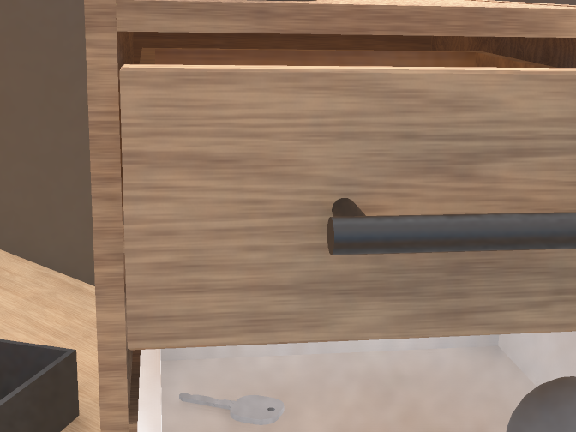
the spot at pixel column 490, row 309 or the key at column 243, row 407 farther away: the key at column 243, row 407
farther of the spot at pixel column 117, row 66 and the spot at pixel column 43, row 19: the spot at pixel column 43, row 19
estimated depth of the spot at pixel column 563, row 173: 29 cm
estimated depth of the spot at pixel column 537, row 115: 29 cm
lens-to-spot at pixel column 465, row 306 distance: 30 cm
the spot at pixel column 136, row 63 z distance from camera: 72 cm
